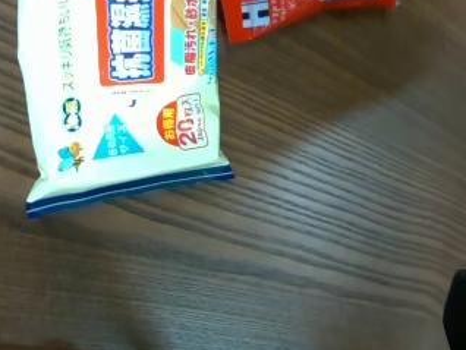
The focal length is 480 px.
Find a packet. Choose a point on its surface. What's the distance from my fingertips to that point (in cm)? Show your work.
Where the fingertips would meet: pixel (203, 296), depth ≈ 9.5 cm
Packet: pixel (117, 46), depth ≈ 28.1 cm
Ahead = object depth - fingertip depth = 28.1 - 9.5 = 18.6 cm
Right of the fingertips ≈ -5.2 cm
Down from the fingertips ≈ -8.2 cm
Total distance = √(ahead² + right² + down²) = √(18.6² + (-5.2)² + (-8.2)²) = 21.0 cm
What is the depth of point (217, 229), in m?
0.36
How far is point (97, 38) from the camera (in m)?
0.28
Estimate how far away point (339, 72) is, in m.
0.39
